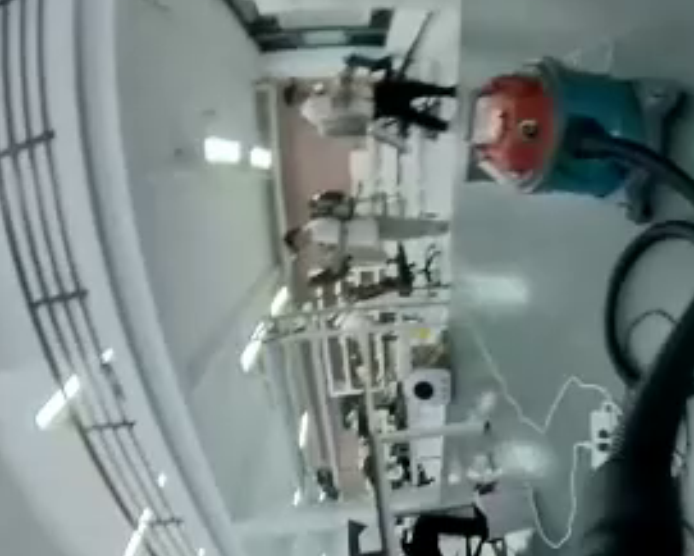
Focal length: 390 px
Given the point at x=234, y=521 and the point at x=521, y=275, return the one closer to the camera. -> The point at x=521, y=275.
what depth is the point at x=454, y=375 at -> 10.5 ft.
How far apart are the point at x=108, y=454 and the point at x=597, y=326 in real space, point to point? -> 15.5 ft.
